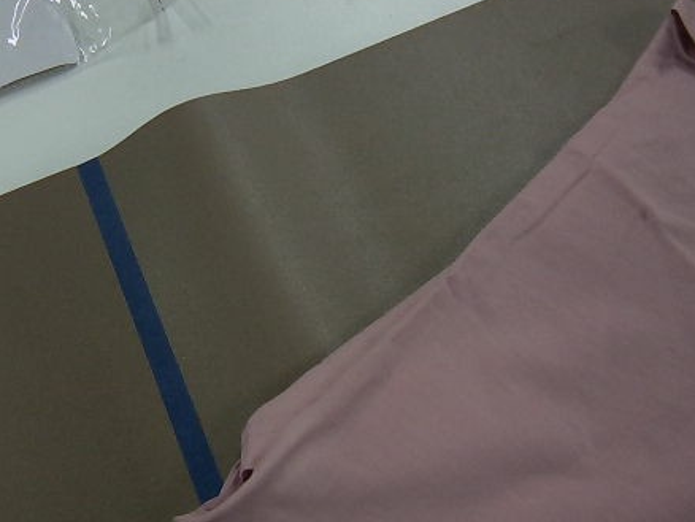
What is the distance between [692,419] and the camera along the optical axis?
260 mm

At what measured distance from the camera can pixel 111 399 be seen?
270 millimetres

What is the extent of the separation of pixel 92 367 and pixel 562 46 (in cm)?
24.4

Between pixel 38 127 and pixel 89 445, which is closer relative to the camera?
pixel 89 445

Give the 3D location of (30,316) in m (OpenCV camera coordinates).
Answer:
(-0.126, 0.022, 0.286)

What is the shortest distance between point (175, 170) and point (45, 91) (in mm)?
209

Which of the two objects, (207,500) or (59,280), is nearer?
(207,500)

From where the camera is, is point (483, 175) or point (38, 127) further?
point (38, 127)

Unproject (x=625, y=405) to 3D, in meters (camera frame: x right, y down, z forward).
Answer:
(0.098, 0.051, 0.264)

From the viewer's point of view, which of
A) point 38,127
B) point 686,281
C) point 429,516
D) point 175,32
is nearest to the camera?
point 429,516

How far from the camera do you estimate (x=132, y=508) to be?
0.828 feet

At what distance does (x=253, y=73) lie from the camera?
18.52 inches

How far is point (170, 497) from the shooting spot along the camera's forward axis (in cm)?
25.4

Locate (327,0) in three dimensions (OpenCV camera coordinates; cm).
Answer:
(-1.3, -17.3, 49.6)

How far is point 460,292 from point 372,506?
8.7cm

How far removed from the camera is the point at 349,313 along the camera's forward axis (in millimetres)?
283

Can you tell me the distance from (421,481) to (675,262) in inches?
5.08

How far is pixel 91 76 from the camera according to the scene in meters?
0.474

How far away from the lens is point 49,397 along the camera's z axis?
271 millimetres

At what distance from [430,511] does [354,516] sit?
1.02 inches

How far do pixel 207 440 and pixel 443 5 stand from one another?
0.343 metres

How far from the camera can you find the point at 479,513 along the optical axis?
24.9cm

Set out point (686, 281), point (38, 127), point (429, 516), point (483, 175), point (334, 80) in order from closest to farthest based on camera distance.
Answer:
point (429, 516)
point (686, 281)
point (483, 175)
point (334, 80)
point (38, 127)
